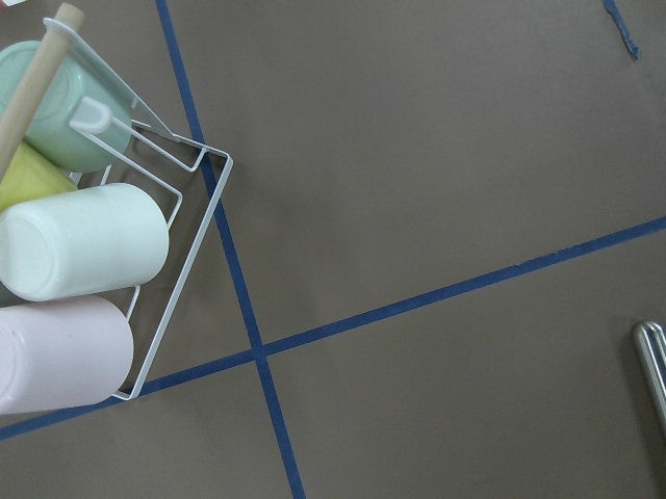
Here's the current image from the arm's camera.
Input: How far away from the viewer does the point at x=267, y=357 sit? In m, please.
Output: 0.413 m
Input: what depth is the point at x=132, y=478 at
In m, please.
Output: 0.403 m
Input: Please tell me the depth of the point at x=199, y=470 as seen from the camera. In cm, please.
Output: 40.2 cm
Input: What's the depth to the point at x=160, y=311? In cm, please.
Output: 42.3 cm
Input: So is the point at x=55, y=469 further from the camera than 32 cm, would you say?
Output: yep
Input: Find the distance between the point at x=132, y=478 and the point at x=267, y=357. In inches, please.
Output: 5.9 in
